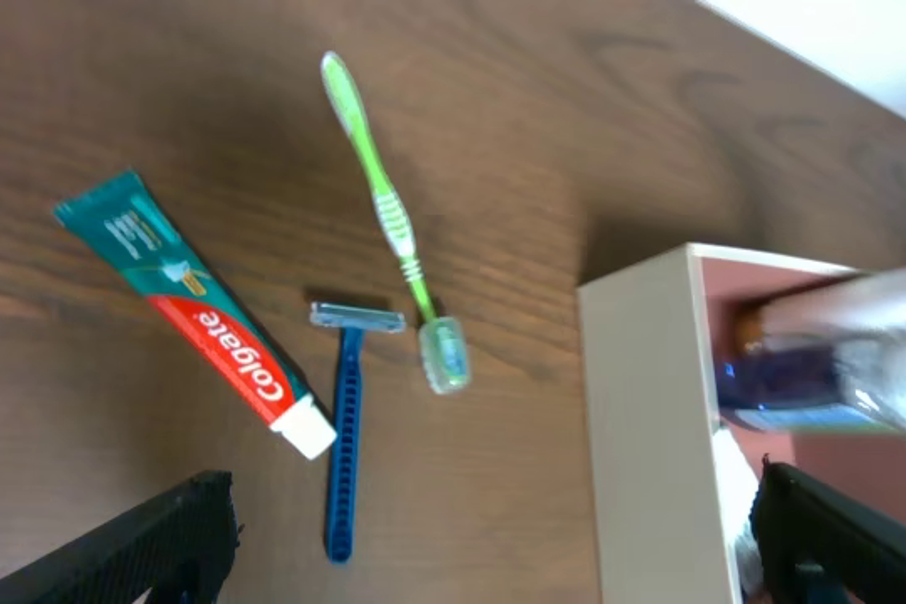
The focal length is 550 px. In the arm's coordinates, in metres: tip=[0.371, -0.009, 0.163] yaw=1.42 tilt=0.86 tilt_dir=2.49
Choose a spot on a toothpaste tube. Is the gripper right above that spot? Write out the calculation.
Toothpaste tube: at (116, 218)
Where the gripper would land: (293, 468)
Error right in the image ≈ -0.082 m
Error up in the image ≈ 0.099 m
Image right, in the arm's axes = (cos(yaw), sin(yaw)) = (cos(1.42), sin(1.42)) = (0.150, 0.989)
Image up, in the arm's axes = (-sin(yaw), cos(yaw)) = (-0.989, 0.150)
Move = error right × image right + error up × image up = -0.082 × (0.150, 0.989) + 0.099 × (-0.989, 0.150) = (-0.110, -0.066) m
Goal = tip + move = (0.371, -0.009) + (-0.110, -0.066) = (0.261, -0.075) m
Length of the move = √((-0.110)² + (-0.066)²) = 0.128 m
Lined up (within 0.02 m)? 0.128 ≥ 0.02, so no
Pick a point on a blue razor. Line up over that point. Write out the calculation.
Blue razor: at (354, 319)
Where the gripper would land: (293, 468)
Error right in the image ≈ 0.017 m
Error up in the image ≈ 0.066 m
Image right, in the arm's axes = (cos(yaw), sin(yaw)) = (cos(1.42), sin(1.42)) = (0.150, 0.989)
Image up, in the arm's axes = (-sin(yaw), cos(yaw)) = (-0.989, 0.150)
Move = error right × image right + error up × image up = 0.017 × (0.150, 0.989) + 0.066 × (-0.989, 0.150) = (-0.063, 0.027) m
Goal = tip + move = (0.371, -0.009) + (-0.063, 0.027) = (0.308, 0.018) m
Length of the move = √((-0.063)² + 0.027²) = 0.069 m
Lined up before the move (within 0.02 m)? 0.069 ≥ 0.02, so no
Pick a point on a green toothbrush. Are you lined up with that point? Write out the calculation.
Green toothbrush: at (443, 353)
Where the gripper would land: (293, 468)
Error right in the image ≈ 0.061 m
Error up in the image ≈ 0.055 m
Image right, in the arm's axes = (cos(yaw), sin(yaw)) = (cos(1.42), sin(1.42)) = (0.150, 0.989)
Image up, in the arm's axes = (-sin(yaw), cos(yaw)) = (-0.989, 0.150)
Move = error right × image right + error up × image up = 0.061 × (0.150, 0.989) + 0.055 × (-0.989, 0.150) = (-0.045, 0.069) m
Goal = tip + move = (0.371, -0.009) + (-0.045, 0.069) = (0.326, 0.060) m
Length of the move = √((-0.045)² + 0.069²) = 0.082 m
Lined up (within 0.02 m)? 0.082 ≥ 0.02, so no
